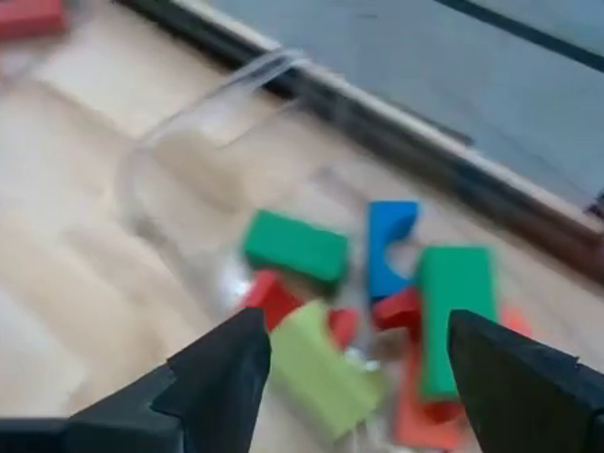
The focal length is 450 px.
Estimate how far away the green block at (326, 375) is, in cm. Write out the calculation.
Physical size ~ 6.2 cm
Edges: (282, 322), (363, 419)
Size in the image = sqrt((363 - 282)**2 + (419 - 322)**2) = 126 px
Distance = focal length * physical size / size in the image = 450 * 6.2 / 126 = 22.1 cm
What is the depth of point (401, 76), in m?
0.359
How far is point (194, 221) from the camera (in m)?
0.301
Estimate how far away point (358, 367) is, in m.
0.221
